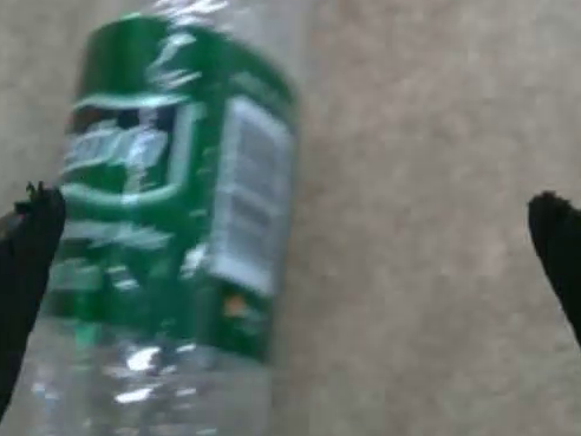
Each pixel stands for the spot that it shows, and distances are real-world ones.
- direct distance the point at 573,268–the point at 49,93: 14.7 cm
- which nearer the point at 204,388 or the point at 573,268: the point at 573,268
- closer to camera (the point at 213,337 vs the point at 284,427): the point at 213,337
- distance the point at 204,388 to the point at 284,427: 5.7 cm
